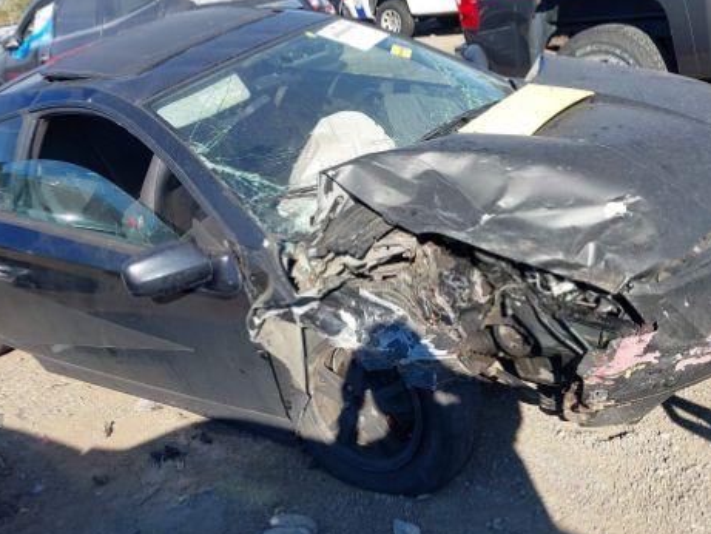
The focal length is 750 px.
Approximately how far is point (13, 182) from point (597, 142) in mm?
2489

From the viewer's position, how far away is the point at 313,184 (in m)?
2.80

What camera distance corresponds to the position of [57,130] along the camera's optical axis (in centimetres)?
331

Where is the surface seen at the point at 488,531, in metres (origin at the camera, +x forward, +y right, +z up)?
(2.55, 0.45, -0.91)

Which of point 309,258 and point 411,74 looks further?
point 411,74

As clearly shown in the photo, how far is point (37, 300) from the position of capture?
130 inches

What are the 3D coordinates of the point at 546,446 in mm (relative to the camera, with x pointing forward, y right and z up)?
(2840, 732, -687)

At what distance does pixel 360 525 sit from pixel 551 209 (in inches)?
52.2

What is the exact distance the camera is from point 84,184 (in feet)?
10.2

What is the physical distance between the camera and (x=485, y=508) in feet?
8.69

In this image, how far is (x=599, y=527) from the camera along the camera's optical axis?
8.09 ft

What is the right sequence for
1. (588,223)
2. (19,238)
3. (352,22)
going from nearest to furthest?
(588,223)
(19,238)
(352,22)

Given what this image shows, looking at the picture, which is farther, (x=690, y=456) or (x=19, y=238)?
(x=19, y=238)

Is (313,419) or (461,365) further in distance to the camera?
(313,419)

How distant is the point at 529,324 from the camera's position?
7.40 ft

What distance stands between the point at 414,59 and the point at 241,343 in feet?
5.71

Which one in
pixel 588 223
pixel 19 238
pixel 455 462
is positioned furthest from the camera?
pixel 19 238

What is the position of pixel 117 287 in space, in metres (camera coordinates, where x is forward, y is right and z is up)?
(2.91, -0.91, -0.08)

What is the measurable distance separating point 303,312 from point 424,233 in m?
0.47

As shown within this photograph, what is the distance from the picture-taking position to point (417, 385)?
2.42m

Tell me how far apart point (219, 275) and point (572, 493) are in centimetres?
146

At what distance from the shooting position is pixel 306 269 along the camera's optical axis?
246 cm

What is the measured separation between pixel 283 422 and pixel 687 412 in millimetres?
1553
